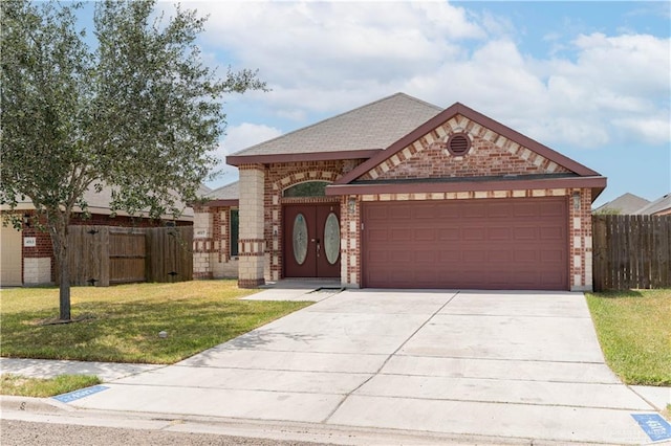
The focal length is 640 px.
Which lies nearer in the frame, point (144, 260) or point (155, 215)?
point (155, 215)

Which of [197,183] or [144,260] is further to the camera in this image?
[144,260]

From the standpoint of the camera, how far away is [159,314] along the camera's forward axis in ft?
45.0

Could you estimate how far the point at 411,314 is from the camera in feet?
41.3

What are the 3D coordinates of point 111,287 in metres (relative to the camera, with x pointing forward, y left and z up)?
(21.23, 7.47, -2.15)

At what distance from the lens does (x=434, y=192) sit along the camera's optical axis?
16.2 meters

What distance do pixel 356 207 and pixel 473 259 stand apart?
334 cm

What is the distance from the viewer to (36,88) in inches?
447

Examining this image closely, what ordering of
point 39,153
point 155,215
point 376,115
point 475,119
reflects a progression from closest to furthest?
1. point 39,153
2. point 155,215
3. point 475,119
4. point 376,115

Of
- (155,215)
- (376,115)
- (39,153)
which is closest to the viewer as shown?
(39,153)

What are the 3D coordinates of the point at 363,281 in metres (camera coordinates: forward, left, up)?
(17.14, -0.75, -1.57)

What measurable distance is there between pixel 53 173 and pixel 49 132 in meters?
0.72

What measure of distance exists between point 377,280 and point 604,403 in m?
10.5

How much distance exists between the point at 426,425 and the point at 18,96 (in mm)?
9105

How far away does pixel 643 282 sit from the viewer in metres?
16.9

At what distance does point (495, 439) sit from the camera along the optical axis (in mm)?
5758

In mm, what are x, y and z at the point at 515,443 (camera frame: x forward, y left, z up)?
(5664, -1601, -1965)

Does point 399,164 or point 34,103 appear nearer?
point 34,103

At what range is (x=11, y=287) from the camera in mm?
22391

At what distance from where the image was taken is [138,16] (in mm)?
11898

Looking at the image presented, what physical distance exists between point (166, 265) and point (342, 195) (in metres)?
9.11

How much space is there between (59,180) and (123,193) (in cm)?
156

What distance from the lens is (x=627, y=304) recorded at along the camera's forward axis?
556 inches
